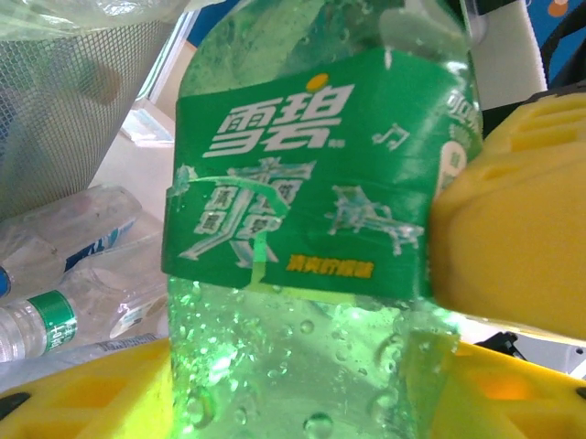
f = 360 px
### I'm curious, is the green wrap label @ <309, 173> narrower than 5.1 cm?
Yes

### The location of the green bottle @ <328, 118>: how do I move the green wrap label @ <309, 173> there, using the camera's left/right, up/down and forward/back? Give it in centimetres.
Right: 0.3 cm; up: 0.9 cm; forward: 0.0 cm

